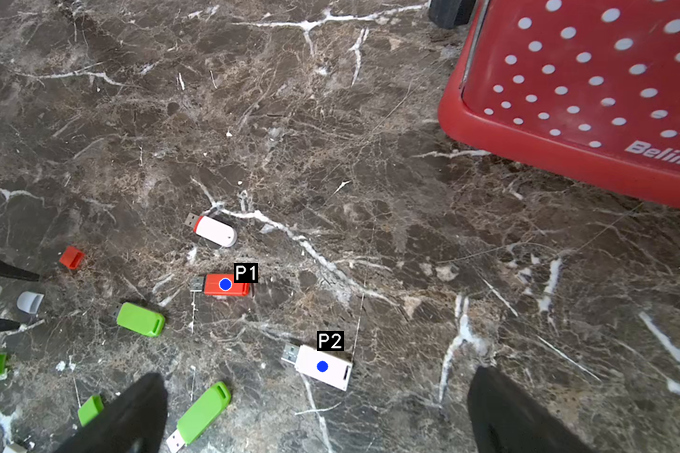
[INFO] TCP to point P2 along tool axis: 0.10 metres
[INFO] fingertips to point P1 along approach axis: 0.15 metres
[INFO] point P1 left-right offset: 0.08 metres left
